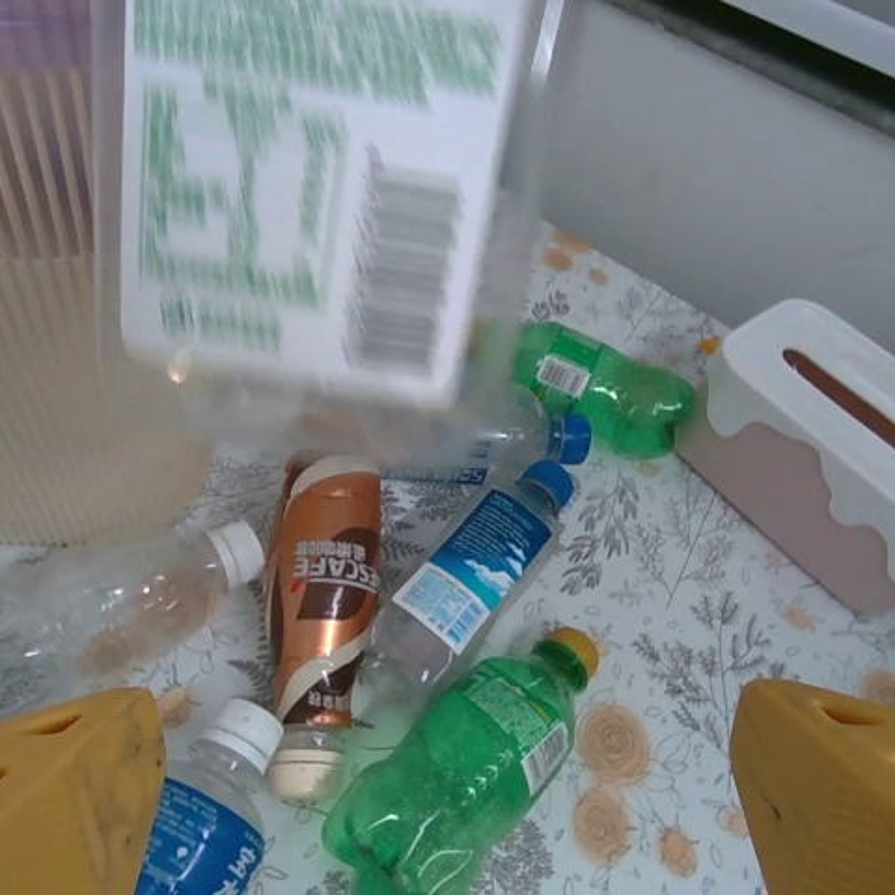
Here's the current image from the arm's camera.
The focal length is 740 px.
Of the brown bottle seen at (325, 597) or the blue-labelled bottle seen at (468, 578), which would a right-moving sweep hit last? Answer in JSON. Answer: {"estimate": "the blue-labelled bottle"}
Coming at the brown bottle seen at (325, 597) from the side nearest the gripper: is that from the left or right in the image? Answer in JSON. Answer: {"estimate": "right"}
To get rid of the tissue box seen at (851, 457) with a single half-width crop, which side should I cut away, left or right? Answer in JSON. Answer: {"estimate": "right"}
